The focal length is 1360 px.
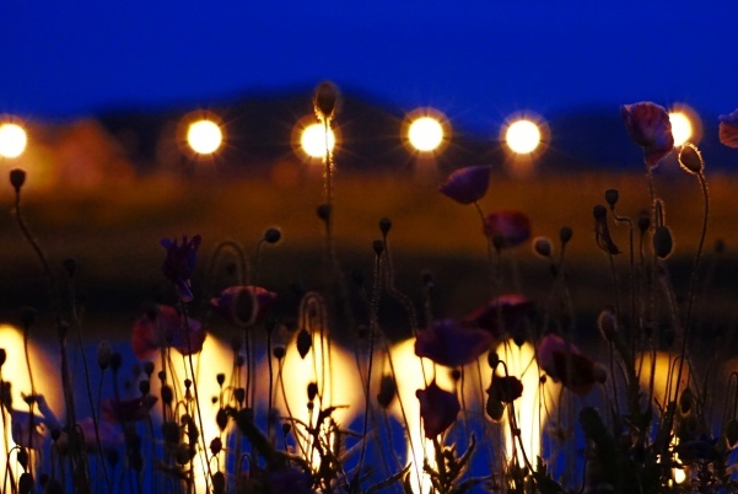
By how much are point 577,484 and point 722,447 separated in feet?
1.69

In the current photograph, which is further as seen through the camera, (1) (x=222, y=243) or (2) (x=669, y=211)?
(2) (x=669, y=211)

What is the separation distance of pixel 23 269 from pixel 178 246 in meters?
17.6

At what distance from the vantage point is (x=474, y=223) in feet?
80.1

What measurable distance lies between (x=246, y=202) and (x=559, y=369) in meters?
28.0

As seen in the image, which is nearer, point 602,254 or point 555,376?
point 555,376

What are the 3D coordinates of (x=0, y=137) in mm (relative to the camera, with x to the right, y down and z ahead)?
(-8673, -2591, 32275)

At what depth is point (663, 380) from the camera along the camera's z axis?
21.8 feet

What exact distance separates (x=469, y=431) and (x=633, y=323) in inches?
21.5

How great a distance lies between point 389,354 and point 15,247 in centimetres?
2046

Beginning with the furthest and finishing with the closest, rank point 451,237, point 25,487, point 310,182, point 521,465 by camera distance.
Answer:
1. point 310,182
2. point 451,237
3. point 521,465
4. point 25,487

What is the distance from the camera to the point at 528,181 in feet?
106

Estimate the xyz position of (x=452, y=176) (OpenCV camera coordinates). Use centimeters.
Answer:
(14, -12, 225)

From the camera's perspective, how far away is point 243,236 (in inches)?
1006

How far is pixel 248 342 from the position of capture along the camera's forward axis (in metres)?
2.31

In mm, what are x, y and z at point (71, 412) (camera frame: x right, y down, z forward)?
(-449, 250, 2071)

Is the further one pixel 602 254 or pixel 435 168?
pixel 435 168

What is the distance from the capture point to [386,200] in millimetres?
29812

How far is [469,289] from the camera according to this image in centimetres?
1588

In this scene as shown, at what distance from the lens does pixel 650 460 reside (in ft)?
6.78

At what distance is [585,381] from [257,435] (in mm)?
549

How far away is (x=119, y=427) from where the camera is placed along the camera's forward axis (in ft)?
7.95

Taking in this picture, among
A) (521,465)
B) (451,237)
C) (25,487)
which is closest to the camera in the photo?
(25,487)
